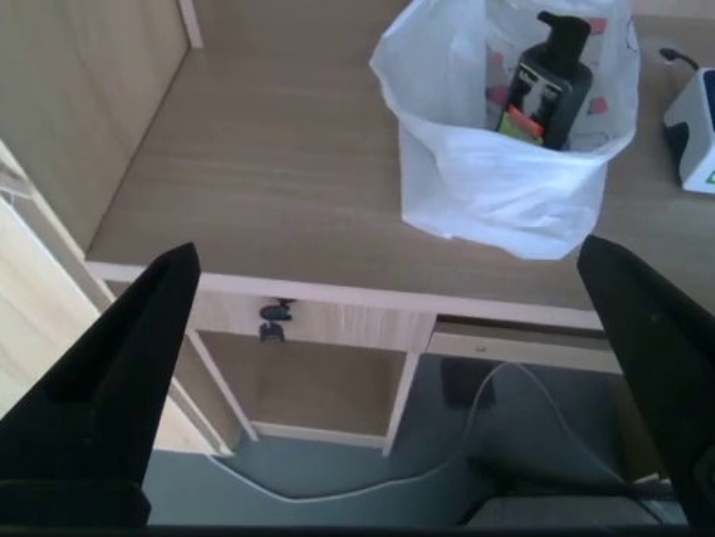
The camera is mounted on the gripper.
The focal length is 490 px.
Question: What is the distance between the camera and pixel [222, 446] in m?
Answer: 0.903 metres

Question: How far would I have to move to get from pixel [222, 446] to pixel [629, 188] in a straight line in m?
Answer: 0.774 metres

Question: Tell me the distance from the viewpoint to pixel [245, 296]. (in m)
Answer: 0.442 metres

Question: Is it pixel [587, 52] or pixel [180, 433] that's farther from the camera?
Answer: pixel [180, 433]

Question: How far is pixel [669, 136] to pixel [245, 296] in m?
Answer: 0.443 metres

